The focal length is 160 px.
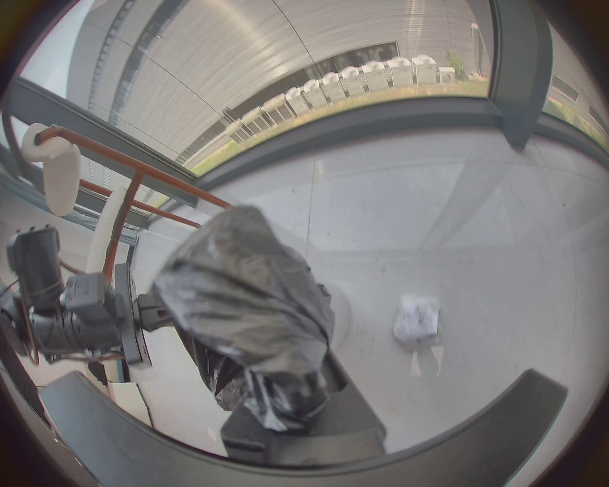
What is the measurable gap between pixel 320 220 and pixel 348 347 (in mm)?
325

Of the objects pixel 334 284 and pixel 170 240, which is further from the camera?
pixel 170 240

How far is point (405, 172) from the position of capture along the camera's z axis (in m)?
0.362

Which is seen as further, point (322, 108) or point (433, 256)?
point (322, 108)

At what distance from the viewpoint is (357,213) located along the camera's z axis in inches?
15.76

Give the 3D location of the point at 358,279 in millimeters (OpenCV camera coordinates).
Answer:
(125, 81, 360)

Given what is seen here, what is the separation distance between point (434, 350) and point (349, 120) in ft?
2.078

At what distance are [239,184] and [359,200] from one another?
53.6 cm

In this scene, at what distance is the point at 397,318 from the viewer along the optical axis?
284mm

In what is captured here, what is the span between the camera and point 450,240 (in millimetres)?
281

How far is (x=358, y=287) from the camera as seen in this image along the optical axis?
0.355 meters

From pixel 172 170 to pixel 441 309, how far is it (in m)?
1.238

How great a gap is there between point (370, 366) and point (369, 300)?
149 millimetres

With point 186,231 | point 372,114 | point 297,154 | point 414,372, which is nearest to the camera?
point 414,372

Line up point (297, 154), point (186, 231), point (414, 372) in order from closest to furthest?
point (414, 372)
point (297, 154)
point (186, 231)

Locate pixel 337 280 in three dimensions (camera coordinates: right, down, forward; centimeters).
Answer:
(8.2, 8.6, 38.3)

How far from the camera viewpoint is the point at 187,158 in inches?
26.79

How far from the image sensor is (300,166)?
0.534 meters

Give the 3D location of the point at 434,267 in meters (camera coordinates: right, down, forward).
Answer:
(0.275, 0.049, 0.288)

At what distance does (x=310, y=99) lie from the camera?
40.6 cm

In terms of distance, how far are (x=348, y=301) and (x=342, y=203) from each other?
0.253m

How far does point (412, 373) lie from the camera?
245 mm

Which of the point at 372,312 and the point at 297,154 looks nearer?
the point at 372,312
